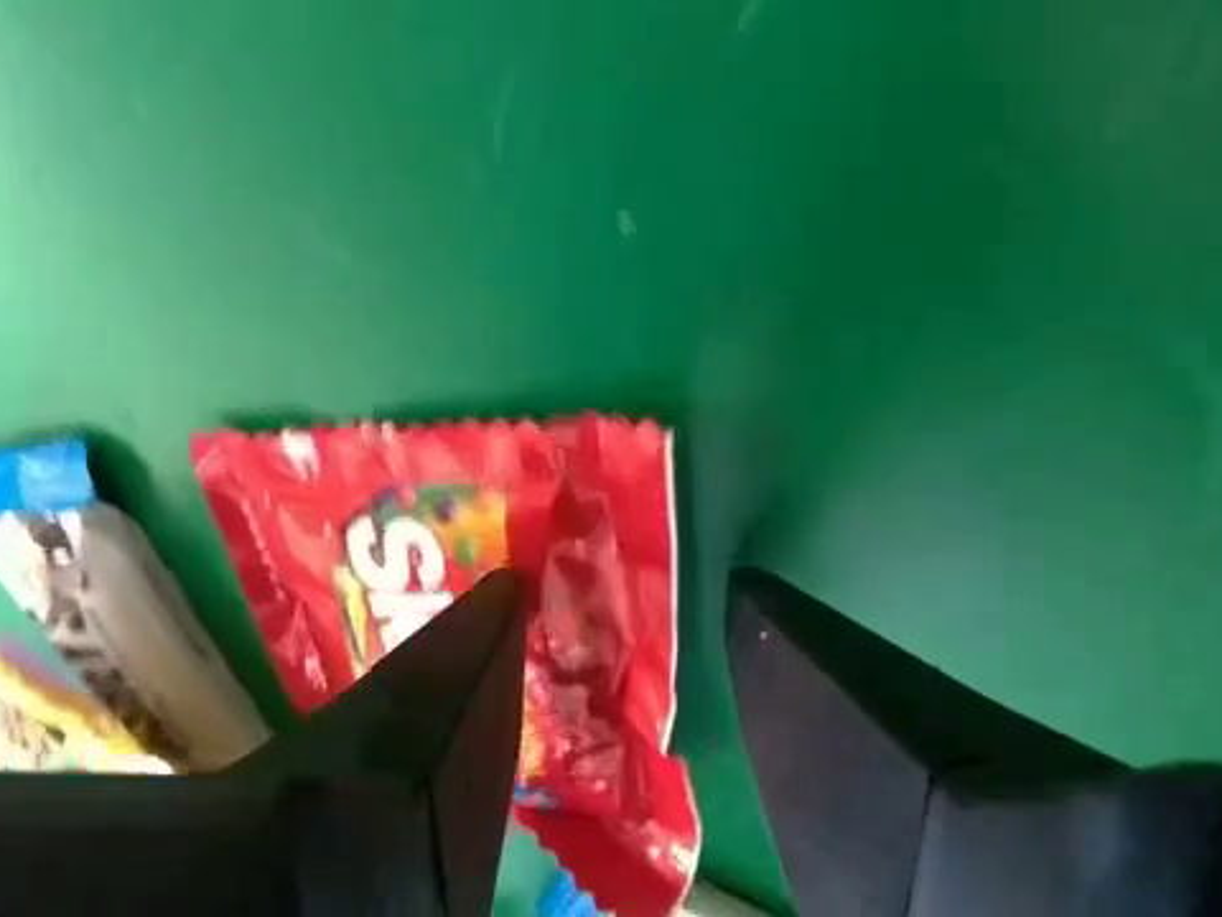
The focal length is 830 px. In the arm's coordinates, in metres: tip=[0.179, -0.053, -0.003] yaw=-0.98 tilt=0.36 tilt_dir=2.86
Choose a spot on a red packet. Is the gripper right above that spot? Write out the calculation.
Red packet: at (418, 561)
Going straight down, the gripper lands at: (636, 610)
Gap right in the image ≈ -0.029 m
Gap up in the image ≈ 0.006 m
Image right, in the arm's axes = (cos(yaw), sin(yaw)) = (cos(-0.98), sin(-0.98)) = (0.557, -0.830)
Image up, in the arm's axes = (-sin(yaw), cos(yaw)) = (0.830, 0.557)
Move = gap right * image right + gap up * image up = -0.029 * (0.557, -0.830) + 0.006 * (0.830, 0.557) = (-0.011, 0.027) m
New position = tip + move = (0.179, -0.053) + (-0.011, 0.027) = (0.168, -0.026) m
Length of the move = sqrt((-0.011)^2 + 0.027^2) = 0.029 m
Lined up (within 0.02 m)? 0.029 >= 0.02, so no
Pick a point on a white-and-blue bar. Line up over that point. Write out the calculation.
White-and-blue bar: at (98, 599)
Going straight down, the gripper lands at: (636, 610)
Gap right in the image ≈ -0.089 m
Gap up in the image ≈ -0.015 m
Image right, in the arm's axes = (cos(yaw), sin(yaw)) = (cos(-0.98), sin(-0.98)) = (0.557, -0.830)
Image up, in the arm's axes = (-sin(yaw), cos(yaw)) = (0.830, 0.557)
Move = gap right * image right + gap up * image up = -0.089 * (0.557, -0.830) + (-0.015) * (0.830, 0.557) = (-0.062, 0.066) m
New position = tip + move = (0.179, -0.053) + (-0.062, 0.066) = (0.117, 0.013) m
Length of the move = sqrt((-0.062)^2 + 0.066^2) = 0.091 m
Lined up before the move (within 0.02 m)? 0.091 >= 0.02, so no
